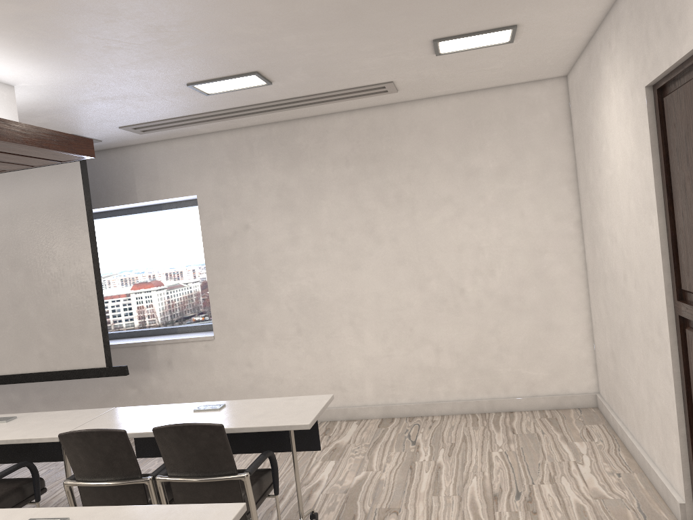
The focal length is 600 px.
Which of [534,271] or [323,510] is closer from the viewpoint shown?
[323,510]

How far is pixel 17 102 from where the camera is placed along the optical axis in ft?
13.6

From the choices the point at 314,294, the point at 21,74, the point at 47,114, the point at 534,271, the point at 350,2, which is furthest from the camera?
the point at 314,294

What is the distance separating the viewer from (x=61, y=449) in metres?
4.12

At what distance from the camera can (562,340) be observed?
537 cm

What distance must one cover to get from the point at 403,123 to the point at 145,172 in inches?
104

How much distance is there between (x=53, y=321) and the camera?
5675 mm

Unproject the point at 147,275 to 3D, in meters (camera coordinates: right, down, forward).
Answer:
(-2.20, 0.17, 6.62)

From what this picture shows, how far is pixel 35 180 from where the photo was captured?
18.5ft

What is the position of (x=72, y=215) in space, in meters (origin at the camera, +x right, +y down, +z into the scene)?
(-2.54, -0.41, 5.57)

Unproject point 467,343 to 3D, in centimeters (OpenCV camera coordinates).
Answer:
(112, 77, 554)

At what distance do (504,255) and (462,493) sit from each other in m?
2.29

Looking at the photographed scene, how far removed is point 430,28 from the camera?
11.9ft

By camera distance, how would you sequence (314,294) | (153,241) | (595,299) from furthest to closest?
(153,241), (314,294), (595,299)

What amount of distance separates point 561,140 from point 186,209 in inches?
151

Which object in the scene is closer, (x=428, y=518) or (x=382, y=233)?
(x=428, y=518)

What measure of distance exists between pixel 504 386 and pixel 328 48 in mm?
3406

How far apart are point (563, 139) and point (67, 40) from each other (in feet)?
13.1

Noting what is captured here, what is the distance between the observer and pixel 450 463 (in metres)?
4.43

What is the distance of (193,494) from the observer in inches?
118

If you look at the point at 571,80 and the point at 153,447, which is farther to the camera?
the point at 571,80

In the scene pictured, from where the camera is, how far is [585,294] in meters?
5.31

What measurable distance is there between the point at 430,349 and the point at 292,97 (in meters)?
2.59
